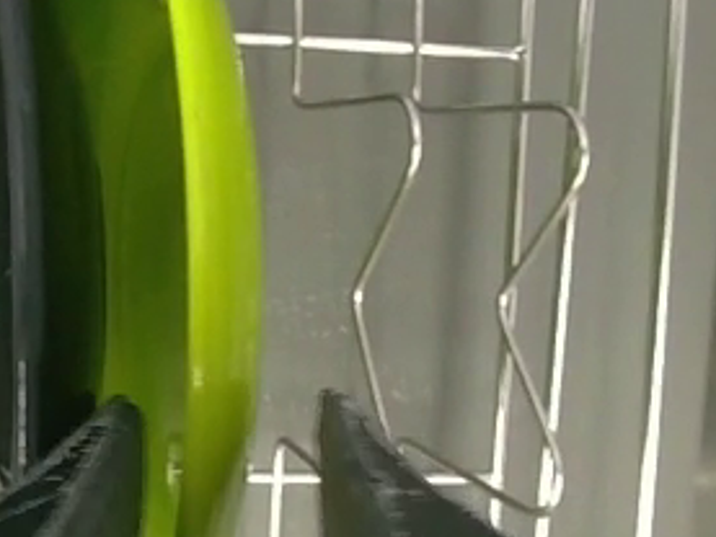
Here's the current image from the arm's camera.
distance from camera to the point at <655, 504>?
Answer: About 30.2 centimeters.
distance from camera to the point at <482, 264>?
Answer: About 28.3 centimeters.
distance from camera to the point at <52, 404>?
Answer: About 12.2 centimeters.
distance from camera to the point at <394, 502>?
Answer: About 10.2 centimeters.
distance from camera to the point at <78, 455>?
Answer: About 11.2 centimeters.
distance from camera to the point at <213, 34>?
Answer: About 12.8 centimeters.
